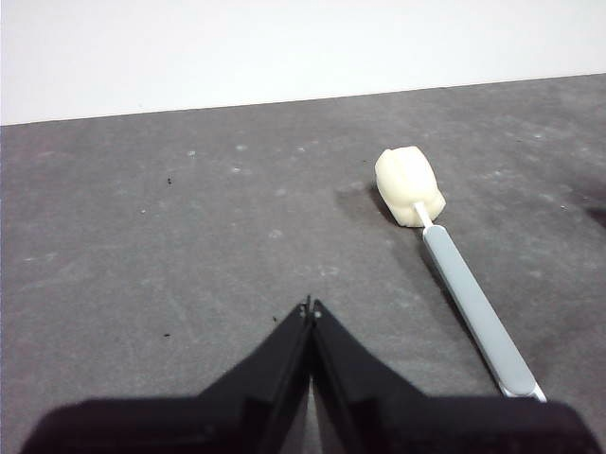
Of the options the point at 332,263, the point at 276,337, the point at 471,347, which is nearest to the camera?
the point at 276,337

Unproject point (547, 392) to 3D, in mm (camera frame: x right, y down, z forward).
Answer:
(135, 94, 246)

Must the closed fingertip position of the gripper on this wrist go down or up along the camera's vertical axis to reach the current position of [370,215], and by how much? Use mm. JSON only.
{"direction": "up", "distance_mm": 39}

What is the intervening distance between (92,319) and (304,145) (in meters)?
0.36

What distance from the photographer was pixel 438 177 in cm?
49.2

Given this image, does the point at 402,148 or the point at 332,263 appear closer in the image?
the point at 332,263

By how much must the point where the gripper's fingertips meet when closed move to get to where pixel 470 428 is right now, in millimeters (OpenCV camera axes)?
(20, -2, -80)

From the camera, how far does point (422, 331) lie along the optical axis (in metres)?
0.29

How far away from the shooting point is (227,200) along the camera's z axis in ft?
1.47

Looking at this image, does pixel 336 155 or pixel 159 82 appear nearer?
pixel 336 155

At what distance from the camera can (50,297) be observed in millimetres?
318

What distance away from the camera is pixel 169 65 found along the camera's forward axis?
0.67m

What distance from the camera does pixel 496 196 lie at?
1.485 ft

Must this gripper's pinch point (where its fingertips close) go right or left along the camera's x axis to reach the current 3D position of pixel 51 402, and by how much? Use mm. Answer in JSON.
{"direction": "left", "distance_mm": 145}

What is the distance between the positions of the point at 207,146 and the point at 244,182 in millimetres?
127

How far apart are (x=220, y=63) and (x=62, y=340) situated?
0.53m

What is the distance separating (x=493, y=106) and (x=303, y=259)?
0.52 metres

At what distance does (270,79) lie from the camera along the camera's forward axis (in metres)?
0.73

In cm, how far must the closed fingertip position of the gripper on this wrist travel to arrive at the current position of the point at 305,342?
2.3

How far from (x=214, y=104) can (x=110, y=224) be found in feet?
1.24

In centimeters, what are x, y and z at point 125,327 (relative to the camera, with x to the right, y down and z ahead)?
(-12.5, 6.8, 29.2)

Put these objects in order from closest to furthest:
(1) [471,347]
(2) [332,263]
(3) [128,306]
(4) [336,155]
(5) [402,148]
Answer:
(1) [471,347] < (3) [128,306] < (2) [332,263] < (5) [402,148] < (4) [336,155]

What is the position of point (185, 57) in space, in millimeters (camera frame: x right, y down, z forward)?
(-195, -266, 673)

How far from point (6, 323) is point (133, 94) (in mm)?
481

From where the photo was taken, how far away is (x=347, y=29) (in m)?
0.72

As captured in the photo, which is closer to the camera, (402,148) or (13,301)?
(13,301)

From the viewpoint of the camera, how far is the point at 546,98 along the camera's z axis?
749 millimetres
